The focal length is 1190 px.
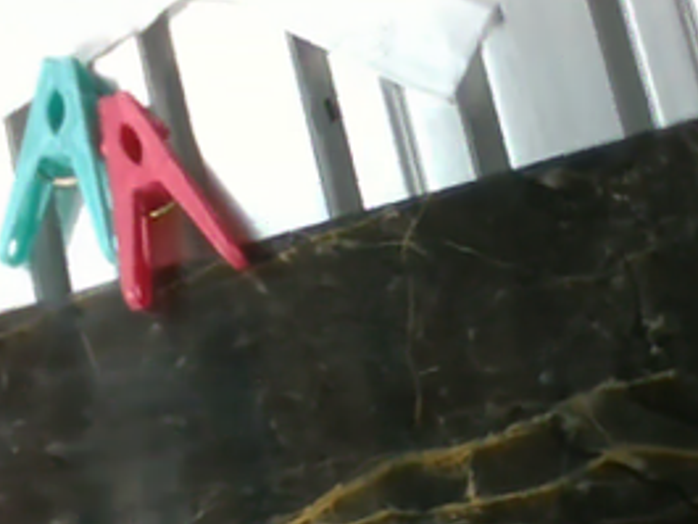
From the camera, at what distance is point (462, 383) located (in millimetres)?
296

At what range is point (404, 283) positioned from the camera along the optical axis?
0.304 metres

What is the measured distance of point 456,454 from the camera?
29.3 centimetres

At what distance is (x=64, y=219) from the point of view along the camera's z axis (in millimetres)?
326

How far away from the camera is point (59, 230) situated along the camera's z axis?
32.6cm

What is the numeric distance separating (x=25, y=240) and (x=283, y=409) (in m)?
0.082

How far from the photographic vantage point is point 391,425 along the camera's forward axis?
0.297m

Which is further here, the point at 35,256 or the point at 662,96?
the point at 35,256

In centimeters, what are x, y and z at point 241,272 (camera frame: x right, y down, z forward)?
(-2.8, 0.3, 31.3)

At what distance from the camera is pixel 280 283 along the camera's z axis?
0.311 meters

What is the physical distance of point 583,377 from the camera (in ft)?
0.952

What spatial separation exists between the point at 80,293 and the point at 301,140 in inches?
2.76

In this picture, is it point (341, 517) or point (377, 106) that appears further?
point (377, 106)

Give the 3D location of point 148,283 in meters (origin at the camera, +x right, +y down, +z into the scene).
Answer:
(-0.051, 0.006, 0.314)

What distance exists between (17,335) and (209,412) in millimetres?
55

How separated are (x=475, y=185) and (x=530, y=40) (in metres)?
0.042

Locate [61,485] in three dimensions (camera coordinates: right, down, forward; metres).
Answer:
(-0.072, 0.057, 0.311)

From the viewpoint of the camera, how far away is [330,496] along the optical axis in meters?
0.297

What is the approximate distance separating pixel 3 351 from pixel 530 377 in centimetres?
13.7

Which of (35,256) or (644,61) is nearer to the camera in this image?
(644,61)

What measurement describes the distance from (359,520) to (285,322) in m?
0.054
